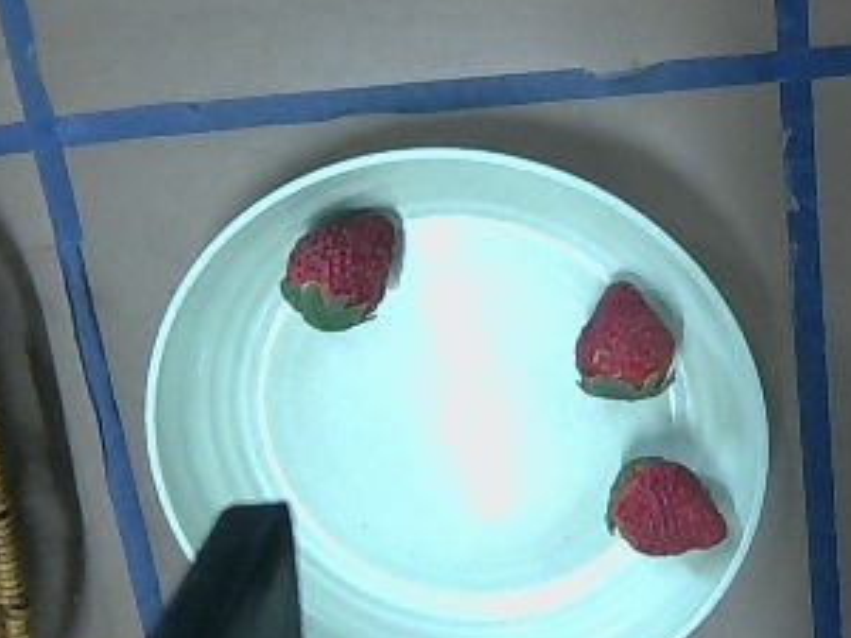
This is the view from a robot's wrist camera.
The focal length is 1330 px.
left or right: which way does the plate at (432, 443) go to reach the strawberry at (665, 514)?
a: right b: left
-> a
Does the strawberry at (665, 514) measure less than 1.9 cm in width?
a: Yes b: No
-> b
